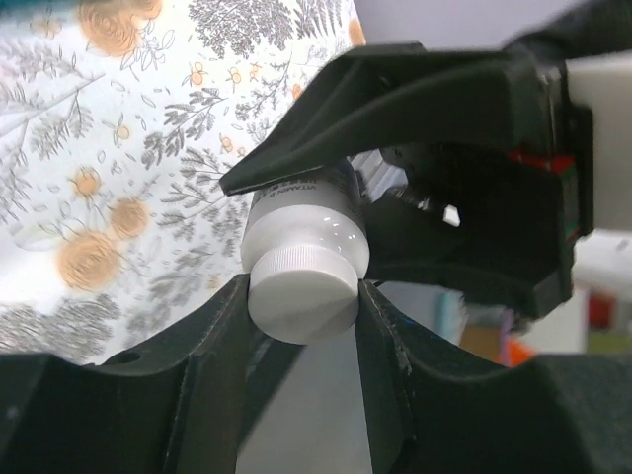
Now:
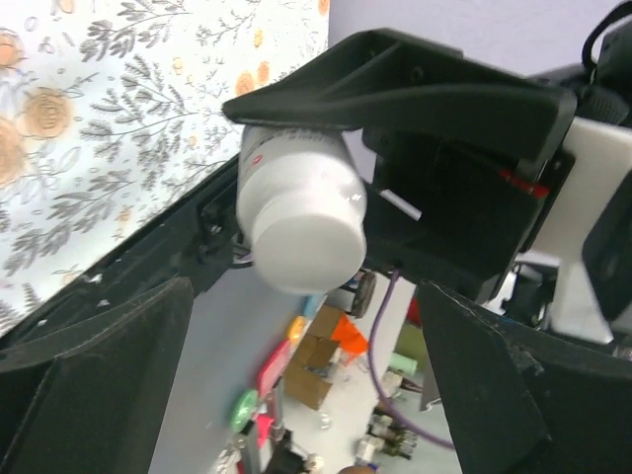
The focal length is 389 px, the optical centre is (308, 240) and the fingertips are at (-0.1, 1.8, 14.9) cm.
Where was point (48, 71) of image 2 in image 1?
[122, 186]
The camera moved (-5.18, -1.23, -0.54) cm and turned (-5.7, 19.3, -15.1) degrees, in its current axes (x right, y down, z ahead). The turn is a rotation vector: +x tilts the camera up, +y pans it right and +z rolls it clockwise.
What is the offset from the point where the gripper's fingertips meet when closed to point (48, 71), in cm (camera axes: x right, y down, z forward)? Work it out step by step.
In image 1: (122, 186)
Lens distortion: small
Corrected for the turn = (122, 186) rotated by (5.7, -19.3, 15.1) degrees = (-51, 44)
Shift in x = -51 - 48 = -99 px
Pixels from centre = -51 - 308 = -359 px
Depth = (focal length * move right - pixels from centre * move ahead) / shift = (389 * (-5.18) - (-359) * (-0.54)) / (-99) = (-2015.02 - 193.86) / (-99) = -2208.88 / (-99) = 22.3 cm
Right of the camera: about -15.1 cm
Down from the camera: about -9.9 cm
From the fingertips = (right, down, depth) - fingertips = (-15.1, -9.9, 22.3) - (-0.1, 1.8, 14.9) = (-15.0, -11.7, 7.4) cm
Is that point where the fingertips would close? no
